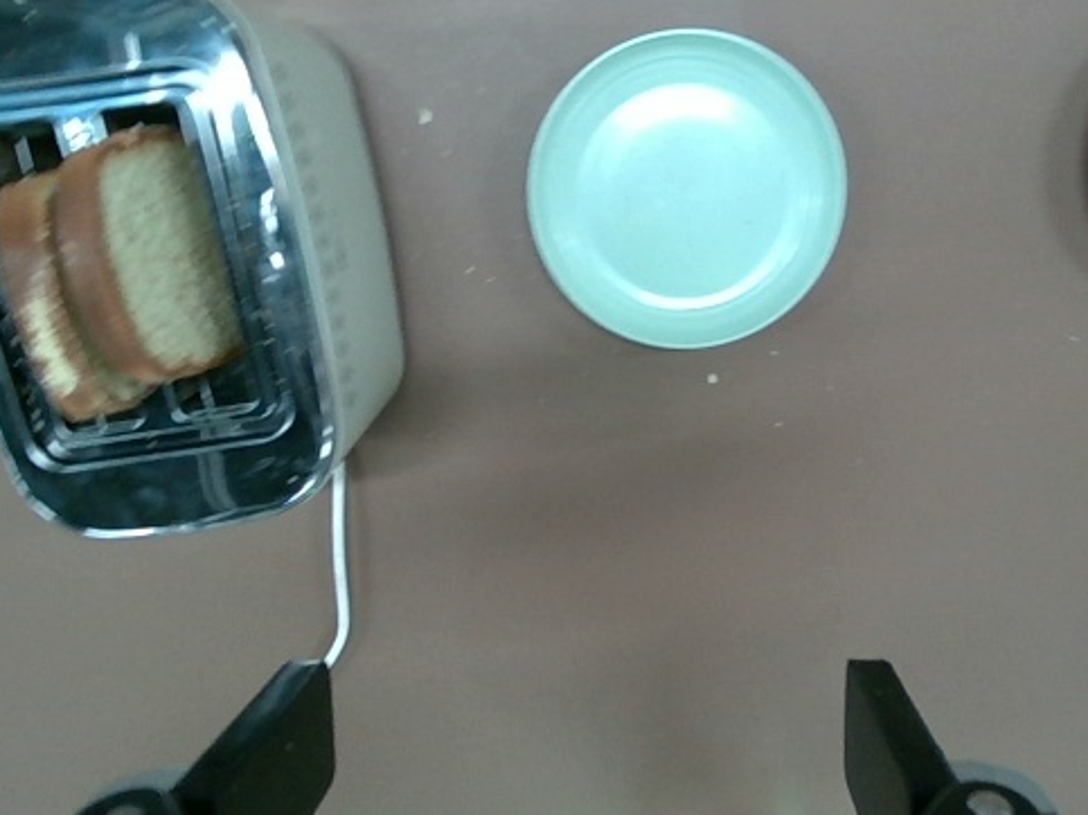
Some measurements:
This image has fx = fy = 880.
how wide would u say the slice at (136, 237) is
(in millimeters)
Approximately 70 millimeters.

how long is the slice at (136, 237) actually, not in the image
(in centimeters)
Approximately 10.2 centimeters.

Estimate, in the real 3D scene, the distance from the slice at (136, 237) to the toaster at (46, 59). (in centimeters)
Approximately 8.4 centimeters.

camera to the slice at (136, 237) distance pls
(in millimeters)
Approximately 353 millimeters.

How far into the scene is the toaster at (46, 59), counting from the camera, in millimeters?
Approximately 356 millimeters.

